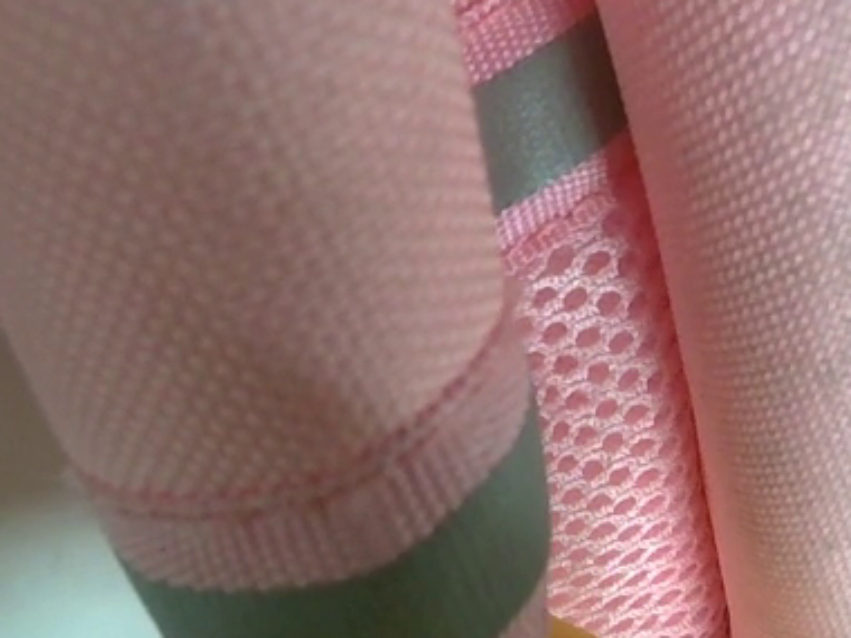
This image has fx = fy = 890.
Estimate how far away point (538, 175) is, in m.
0.08
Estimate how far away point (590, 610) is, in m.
0.10
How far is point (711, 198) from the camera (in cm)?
7.6
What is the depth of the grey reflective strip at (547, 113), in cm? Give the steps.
Actual size ~ 1.1 cm
Endpoints: (518, 66), (579, 165)
Size in pixels = sqrt((579 - 518)**2 + (165 - 66)**2) = 116 px
Distance from the camera = focal length * actual size / size in pixels = 890 * 1.1 / 116 = 8.4 cm
